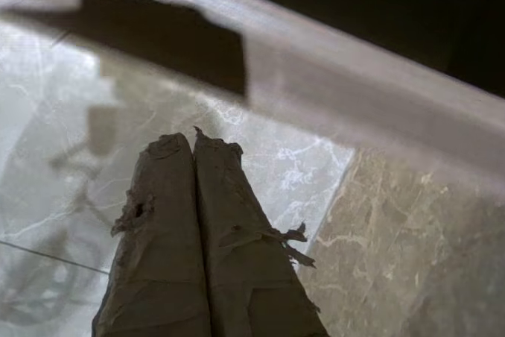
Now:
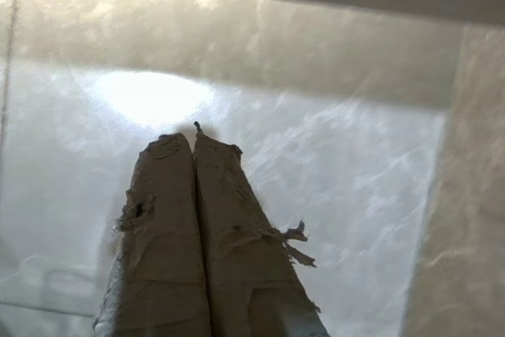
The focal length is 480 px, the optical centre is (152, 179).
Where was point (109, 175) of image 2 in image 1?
[28, 95]
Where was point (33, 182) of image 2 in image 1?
out of view
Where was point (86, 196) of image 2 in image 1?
out of view
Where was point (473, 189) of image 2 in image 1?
[383, 182]
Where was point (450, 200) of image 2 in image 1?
[361, 188]
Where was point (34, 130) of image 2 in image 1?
out of view
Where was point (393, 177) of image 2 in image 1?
[315, 154]
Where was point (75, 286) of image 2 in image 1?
out of view
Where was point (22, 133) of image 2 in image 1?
out of view
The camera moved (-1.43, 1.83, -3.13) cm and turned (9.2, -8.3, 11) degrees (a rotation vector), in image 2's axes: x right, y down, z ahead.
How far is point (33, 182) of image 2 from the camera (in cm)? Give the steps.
In image 1: out of view, so can't triangulate
Estimated depth ≈ 59.4 cm
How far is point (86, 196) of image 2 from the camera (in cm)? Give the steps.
In image 1: out of view, so can't triangulate
Estimated depth ≈ 59.3 cm
